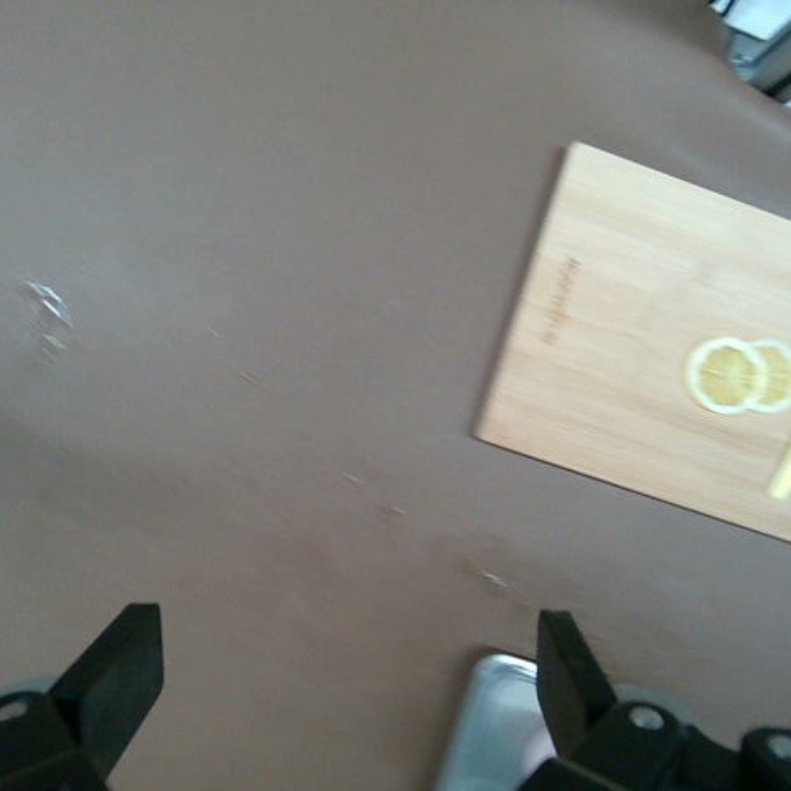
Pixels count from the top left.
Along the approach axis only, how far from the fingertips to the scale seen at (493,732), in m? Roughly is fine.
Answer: about 0.27 m
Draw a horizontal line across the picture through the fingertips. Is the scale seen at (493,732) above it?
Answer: no
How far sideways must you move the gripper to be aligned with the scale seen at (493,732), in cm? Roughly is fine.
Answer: 8 cm right
